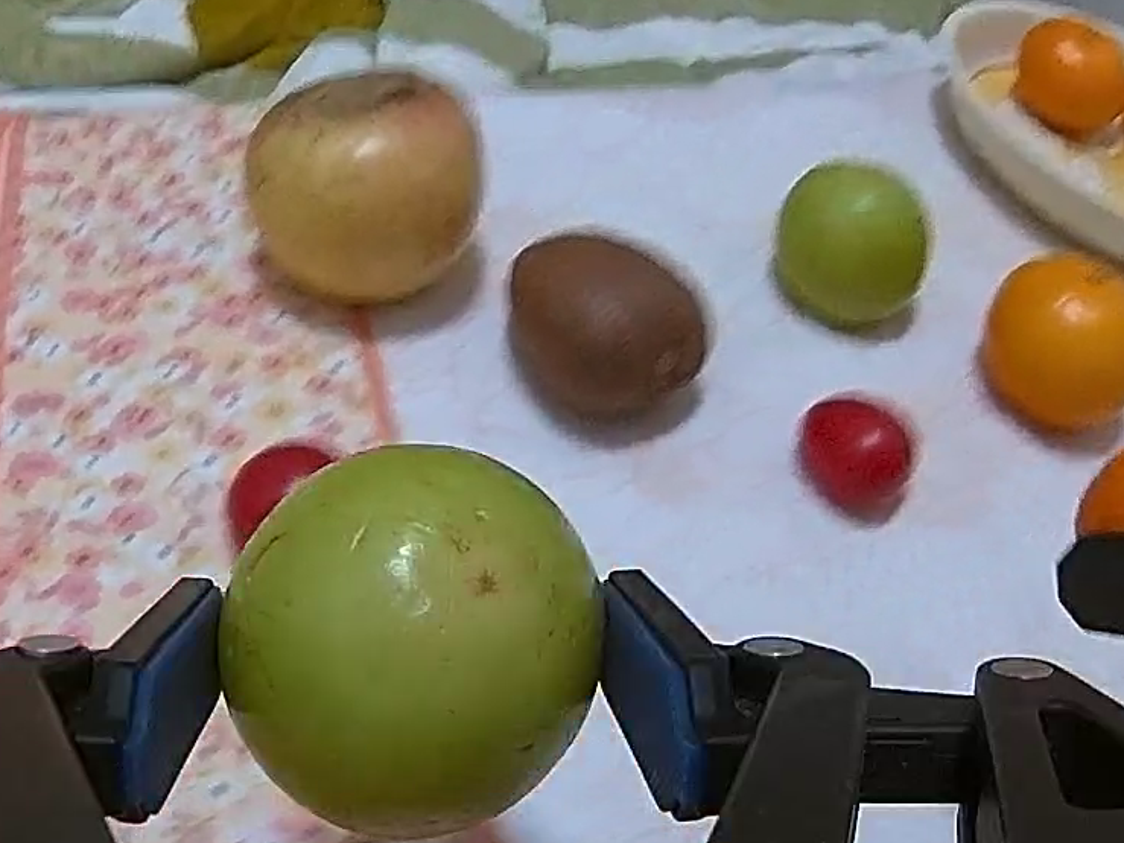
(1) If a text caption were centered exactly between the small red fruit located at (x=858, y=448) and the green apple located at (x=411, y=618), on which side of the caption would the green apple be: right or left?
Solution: left
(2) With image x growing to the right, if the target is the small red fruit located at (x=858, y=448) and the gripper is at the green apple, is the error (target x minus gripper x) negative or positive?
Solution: positive
